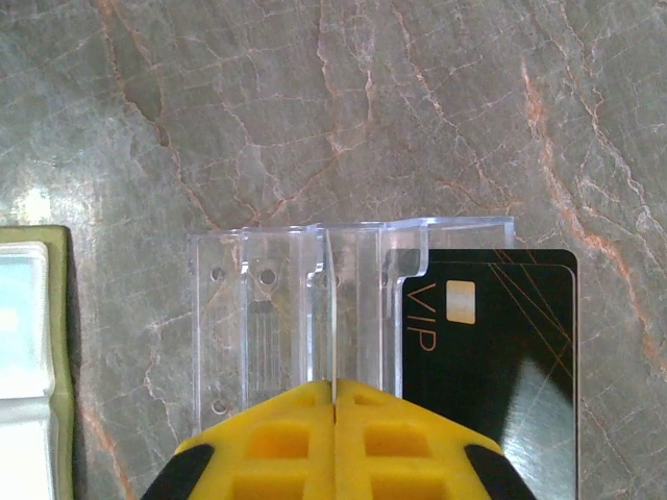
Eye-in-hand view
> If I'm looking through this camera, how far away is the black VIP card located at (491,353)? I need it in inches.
4.0 in
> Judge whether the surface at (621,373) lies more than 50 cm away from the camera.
no
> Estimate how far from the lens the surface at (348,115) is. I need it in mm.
195 mm
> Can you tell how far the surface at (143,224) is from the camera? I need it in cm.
18.7 cm
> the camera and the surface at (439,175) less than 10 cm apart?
no
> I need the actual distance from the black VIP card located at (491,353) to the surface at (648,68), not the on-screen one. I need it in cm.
20.1 cm
